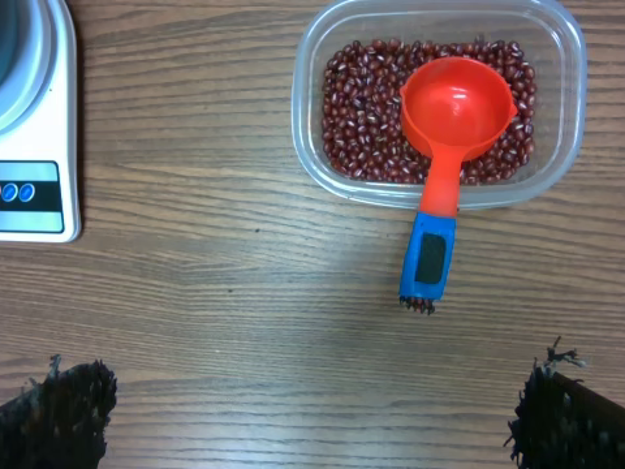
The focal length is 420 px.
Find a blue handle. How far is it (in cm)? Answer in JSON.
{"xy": [426, 265], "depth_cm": 22.0}
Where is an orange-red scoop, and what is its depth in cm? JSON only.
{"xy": [458, 108], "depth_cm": 27.0}
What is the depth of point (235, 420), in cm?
33.0
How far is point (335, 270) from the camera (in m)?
0.32
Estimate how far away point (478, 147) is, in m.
0.24
